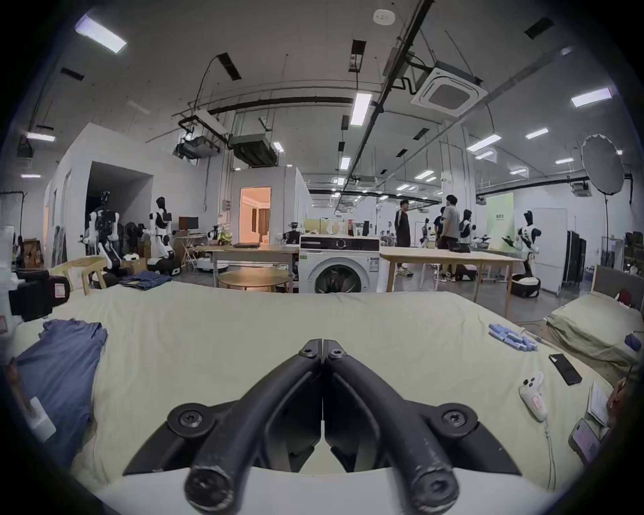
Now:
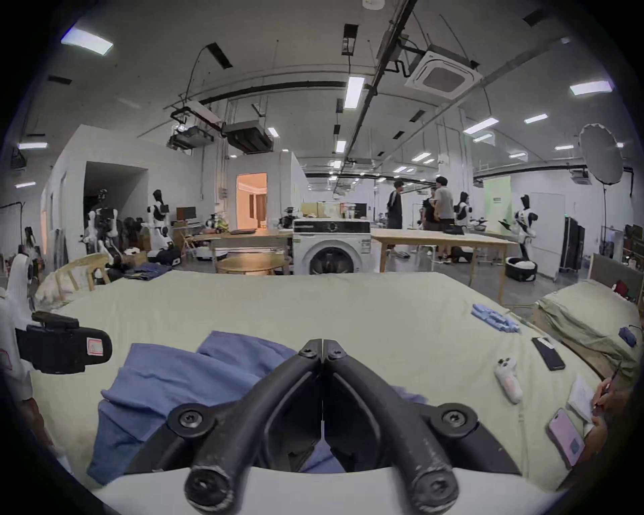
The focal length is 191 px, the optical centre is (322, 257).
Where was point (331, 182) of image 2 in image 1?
[333, 199]
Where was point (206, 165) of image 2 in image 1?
[211, 176]
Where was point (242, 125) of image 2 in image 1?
[248, 138]
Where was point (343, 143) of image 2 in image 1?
[347, 160]
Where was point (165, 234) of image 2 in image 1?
[166, 243]
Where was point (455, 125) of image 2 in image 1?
[458, 143]
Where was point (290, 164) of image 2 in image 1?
[294, 180]
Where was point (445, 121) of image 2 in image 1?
[448, 138]
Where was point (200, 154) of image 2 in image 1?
[205, 164]
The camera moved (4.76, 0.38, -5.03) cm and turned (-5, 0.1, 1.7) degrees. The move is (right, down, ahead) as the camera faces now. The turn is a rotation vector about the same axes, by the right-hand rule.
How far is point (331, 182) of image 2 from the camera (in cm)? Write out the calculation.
In image 1: (333, 199)
Lens distortion: small
Corrected for the turn = (333, 199) rotated by (5, -0.1, -1.7) degrees = (331, 180)
Parallax in y = 180 - 182 = -2 px, too small to triangulate
Depth ≈ 759.6 cm
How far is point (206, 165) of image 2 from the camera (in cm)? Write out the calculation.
In image 1: (211, 176)
Lens distortion: too large to triangulate
Depth ≈ 503.3 cm
